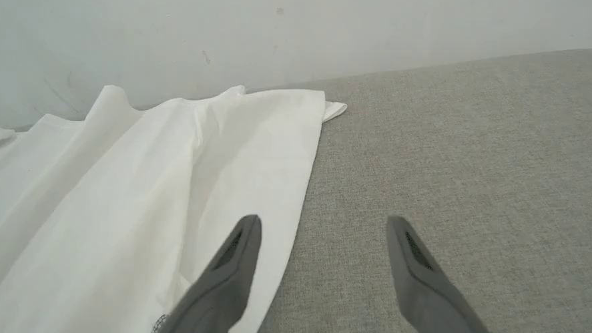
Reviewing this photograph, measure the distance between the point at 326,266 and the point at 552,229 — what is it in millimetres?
134

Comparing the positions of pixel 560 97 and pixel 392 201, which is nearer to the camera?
pixel 392 201

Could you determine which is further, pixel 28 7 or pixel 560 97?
pixel 28 7

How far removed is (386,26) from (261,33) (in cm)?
18.2

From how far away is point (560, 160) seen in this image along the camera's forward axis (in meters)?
0.215

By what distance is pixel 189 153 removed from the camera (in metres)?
0.249

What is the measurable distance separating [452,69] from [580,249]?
0.813ft

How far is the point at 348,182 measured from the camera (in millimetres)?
235

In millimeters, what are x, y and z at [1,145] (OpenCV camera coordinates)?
(-329, -24, 386)

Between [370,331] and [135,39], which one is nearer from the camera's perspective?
[370,331]

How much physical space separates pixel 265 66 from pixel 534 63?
364 millimetres

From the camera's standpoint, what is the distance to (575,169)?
0.677 feet

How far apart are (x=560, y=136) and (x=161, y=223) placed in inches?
11.78

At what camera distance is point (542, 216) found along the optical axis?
0.604 ft

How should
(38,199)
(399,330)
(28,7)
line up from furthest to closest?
(28,7)
(38,199)
(399,330)

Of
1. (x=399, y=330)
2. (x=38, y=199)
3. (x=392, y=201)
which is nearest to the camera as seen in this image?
(x=399, y=330)

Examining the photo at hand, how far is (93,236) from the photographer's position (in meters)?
0.237

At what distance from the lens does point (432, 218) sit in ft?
0.650

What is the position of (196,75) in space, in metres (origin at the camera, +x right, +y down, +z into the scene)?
(-0.156, -0.144, 0.542)

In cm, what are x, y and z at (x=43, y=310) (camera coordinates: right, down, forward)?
(-15.1, 8.6, 20.0)

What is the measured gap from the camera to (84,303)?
181 mm

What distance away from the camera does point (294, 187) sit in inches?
9.39

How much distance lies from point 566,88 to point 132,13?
1.769 ft
